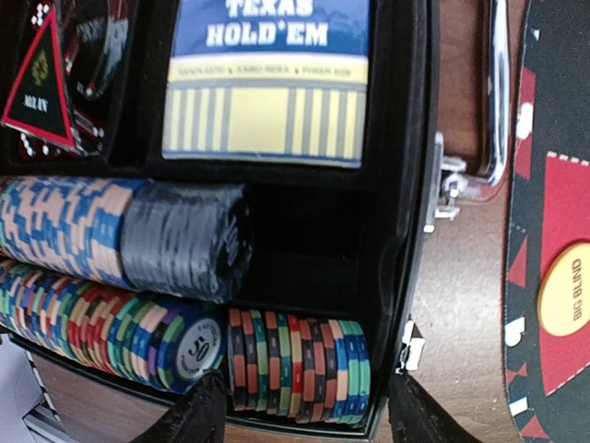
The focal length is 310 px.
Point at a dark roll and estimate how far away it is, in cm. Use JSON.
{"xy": [187, 234], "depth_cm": 8.2}
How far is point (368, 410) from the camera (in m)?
0.10
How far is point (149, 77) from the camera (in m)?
0.11
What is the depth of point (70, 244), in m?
0.08
